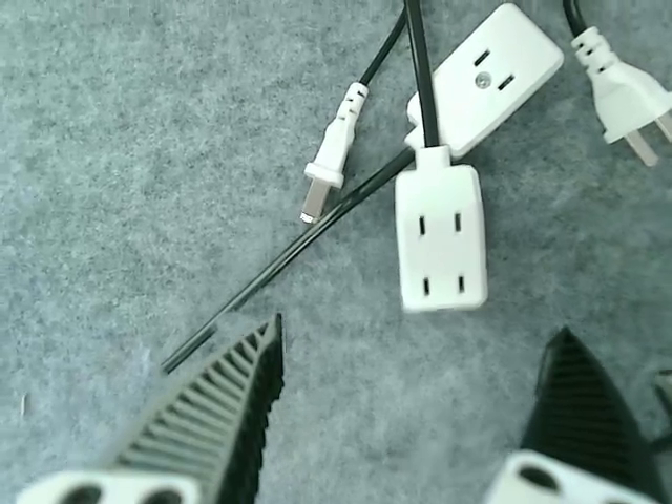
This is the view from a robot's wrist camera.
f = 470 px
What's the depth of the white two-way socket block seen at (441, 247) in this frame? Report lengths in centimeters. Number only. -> 16.2
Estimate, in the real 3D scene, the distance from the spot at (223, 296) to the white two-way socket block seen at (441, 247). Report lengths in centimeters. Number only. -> 9.1
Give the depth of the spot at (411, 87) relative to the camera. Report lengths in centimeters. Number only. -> 18.8
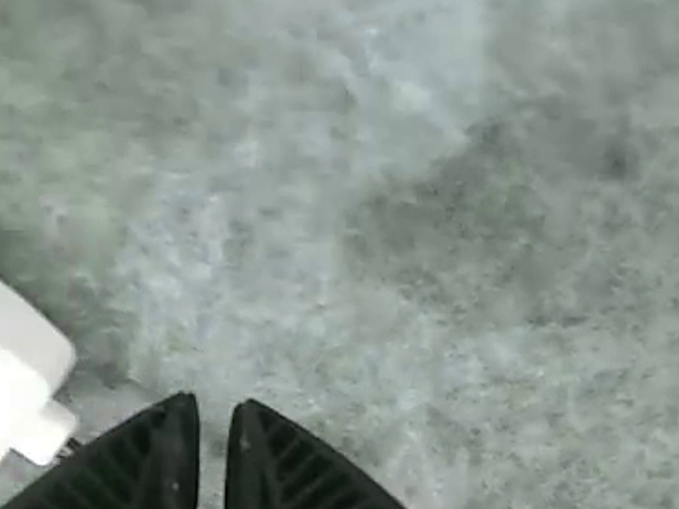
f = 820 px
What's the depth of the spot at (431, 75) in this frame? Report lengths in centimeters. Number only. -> 14.9
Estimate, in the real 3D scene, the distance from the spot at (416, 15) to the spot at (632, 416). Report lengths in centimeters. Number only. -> 9.5
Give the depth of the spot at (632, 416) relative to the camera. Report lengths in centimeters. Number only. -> 17.9
